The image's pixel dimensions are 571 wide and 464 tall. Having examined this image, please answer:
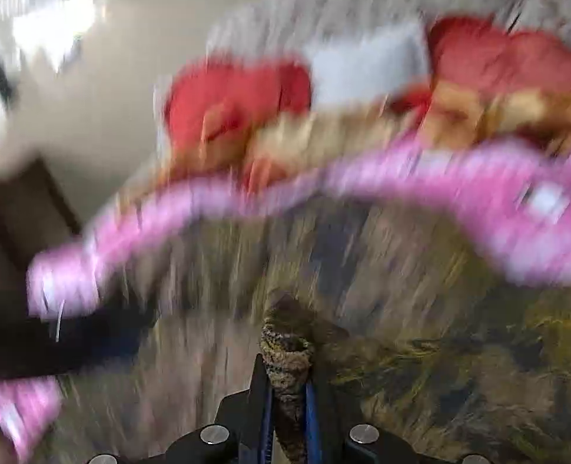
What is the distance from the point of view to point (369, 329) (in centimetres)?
22.8

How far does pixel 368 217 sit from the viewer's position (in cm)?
27.8

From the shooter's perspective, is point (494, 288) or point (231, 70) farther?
point (231, 70)

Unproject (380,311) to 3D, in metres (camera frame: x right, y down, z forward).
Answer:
(0.063, 0.052, 0.232)

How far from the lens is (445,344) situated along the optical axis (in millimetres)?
192

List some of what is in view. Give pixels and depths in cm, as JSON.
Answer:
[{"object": "cloth", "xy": [496, 347], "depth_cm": 17.7}]

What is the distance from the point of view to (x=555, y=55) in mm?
569

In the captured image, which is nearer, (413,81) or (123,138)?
(413,81)

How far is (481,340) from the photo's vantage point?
18.3 centimetres

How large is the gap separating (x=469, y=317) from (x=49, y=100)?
1880 mm

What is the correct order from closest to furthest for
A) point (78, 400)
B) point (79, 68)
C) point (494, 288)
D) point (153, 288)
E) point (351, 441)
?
point (351, 441)
point (494, 288)
point (78, 400)
point (153, 288)
point (79, 68)

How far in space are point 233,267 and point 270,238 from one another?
42 mm

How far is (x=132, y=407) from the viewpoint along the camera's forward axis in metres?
0.25

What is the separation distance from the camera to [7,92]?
1.40 metres

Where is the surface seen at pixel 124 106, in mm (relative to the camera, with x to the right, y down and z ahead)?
(-681, -550, 1377)

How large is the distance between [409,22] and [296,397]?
900 mm

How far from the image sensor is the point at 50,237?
1.79 m

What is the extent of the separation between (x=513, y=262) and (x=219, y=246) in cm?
25.6
